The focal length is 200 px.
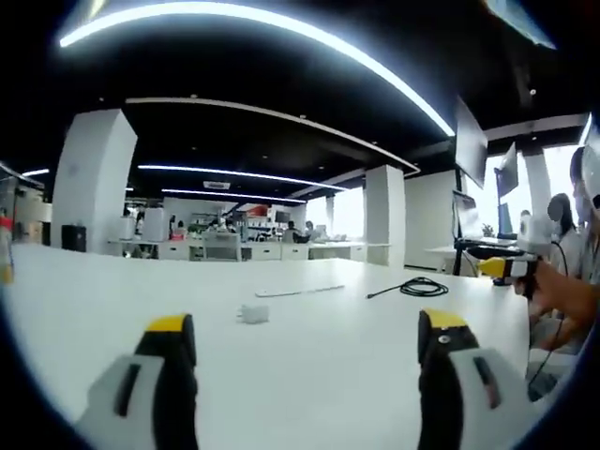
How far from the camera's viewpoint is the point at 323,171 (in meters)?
5.289

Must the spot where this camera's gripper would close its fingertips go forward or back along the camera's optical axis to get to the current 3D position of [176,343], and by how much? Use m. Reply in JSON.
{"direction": "back", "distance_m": 0.062}

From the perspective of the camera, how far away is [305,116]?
267.9 centimetres

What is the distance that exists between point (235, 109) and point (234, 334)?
312.6cm

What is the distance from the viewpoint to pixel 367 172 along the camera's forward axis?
4932 millimetres

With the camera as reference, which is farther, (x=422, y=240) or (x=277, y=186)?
(x=277, y=186)

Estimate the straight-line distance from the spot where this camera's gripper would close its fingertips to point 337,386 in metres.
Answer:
0.143

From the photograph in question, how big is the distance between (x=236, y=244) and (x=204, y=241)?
0.388 m

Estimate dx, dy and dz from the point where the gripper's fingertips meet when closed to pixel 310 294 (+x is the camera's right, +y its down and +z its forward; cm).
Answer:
(2.1, 14.8, 40.8)

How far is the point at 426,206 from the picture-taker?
4.464 m

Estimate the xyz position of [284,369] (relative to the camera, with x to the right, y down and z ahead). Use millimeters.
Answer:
(-24, 182, 197)

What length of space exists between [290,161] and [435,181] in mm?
3819

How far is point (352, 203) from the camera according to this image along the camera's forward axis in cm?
591.2

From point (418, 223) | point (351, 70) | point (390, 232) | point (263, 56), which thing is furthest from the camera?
point (418, 223)

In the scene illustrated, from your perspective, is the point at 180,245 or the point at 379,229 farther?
the point at 379,229

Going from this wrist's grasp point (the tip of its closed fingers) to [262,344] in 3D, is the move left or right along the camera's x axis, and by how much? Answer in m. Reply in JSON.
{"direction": "left", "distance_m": 0.062}

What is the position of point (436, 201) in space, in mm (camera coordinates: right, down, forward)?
(3378, -590, 4205)

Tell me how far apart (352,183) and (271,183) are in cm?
245.4

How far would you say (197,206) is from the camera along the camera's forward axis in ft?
18.146

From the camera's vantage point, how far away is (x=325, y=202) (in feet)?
19.837

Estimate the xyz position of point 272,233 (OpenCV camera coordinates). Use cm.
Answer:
(-97.3, 29.6, 601.7)

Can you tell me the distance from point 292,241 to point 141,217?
2642mm

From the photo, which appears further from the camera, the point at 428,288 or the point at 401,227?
the point at 401,227

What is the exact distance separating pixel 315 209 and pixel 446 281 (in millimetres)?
5549

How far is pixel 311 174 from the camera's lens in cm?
557.5

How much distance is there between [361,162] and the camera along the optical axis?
4647 millimetres

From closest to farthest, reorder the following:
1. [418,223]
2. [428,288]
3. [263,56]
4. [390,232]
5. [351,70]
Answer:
[428,288]
[263,56]
[351,70]
[390,232]
[418,223]
